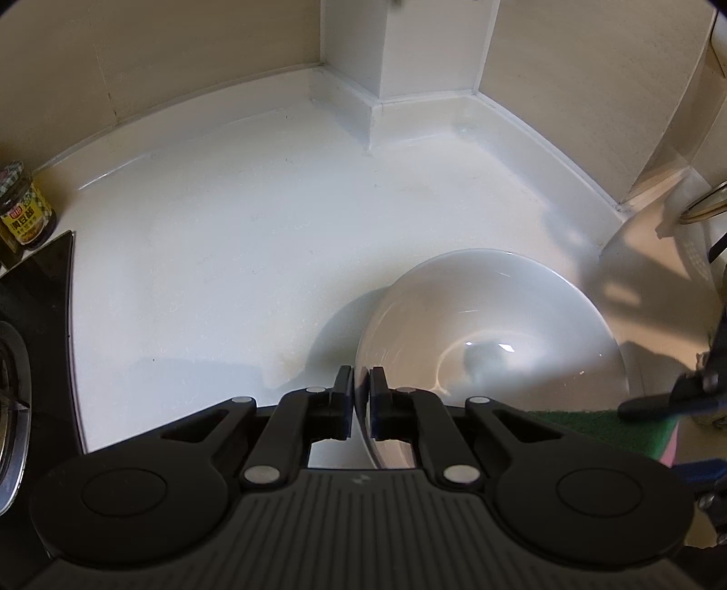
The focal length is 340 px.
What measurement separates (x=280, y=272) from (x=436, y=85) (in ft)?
0.902

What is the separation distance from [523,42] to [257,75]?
31.9cm

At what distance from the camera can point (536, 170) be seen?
1.084 feet

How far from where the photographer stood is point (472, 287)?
20.7 centimetres

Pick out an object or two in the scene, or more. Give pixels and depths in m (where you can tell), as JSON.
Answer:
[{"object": "sponge", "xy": [609, 425]}, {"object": "boxed wall column", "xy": [409, 50], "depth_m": 0.282}]

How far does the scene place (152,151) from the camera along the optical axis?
1.129 ft

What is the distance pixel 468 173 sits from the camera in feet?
1.156

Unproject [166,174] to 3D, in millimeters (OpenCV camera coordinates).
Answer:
(-225, -137, 323)

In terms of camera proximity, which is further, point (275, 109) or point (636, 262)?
point (275, 109)

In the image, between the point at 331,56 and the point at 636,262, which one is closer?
the point at 636,262

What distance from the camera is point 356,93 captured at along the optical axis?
333 mm

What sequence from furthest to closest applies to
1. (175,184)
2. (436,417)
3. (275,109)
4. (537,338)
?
(275,109), (175,184), (537,338), (436,417)

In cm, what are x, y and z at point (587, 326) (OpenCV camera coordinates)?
(12.7, 1.8, 16.7)

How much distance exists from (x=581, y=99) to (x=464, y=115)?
0.162 m

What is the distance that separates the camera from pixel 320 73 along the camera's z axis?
37.5 cm

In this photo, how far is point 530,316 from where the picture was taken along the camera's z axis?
7.77 inches

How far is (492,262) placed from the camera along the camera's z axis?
7.81 inches

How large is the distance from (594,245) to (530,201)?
0.282ft
